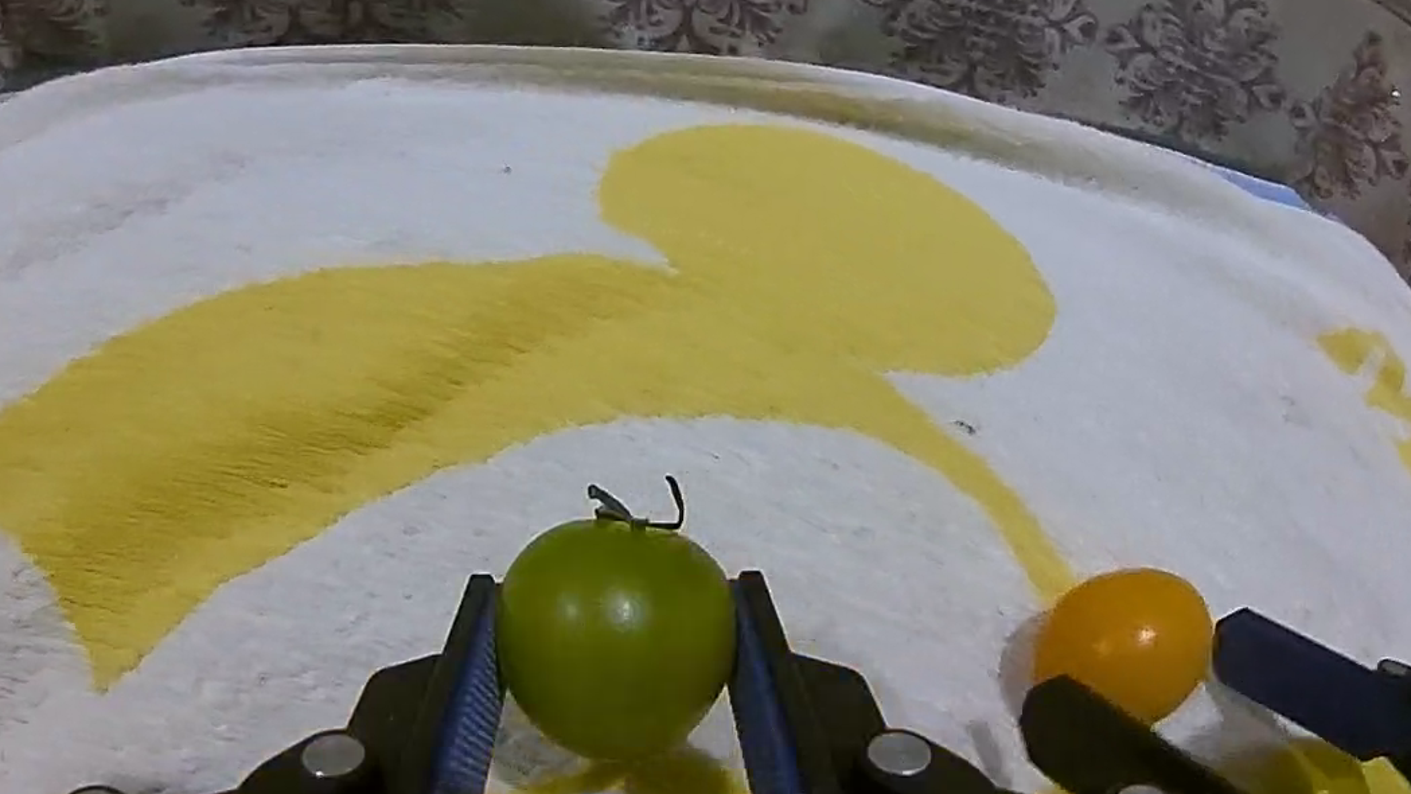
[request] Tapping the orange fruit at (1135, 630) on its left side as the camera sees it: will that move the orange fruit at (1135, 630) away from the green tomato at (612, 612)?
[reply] Yes.
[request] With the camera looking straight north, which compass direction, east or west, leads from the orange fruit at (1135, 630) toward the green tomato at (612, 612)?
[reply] West.
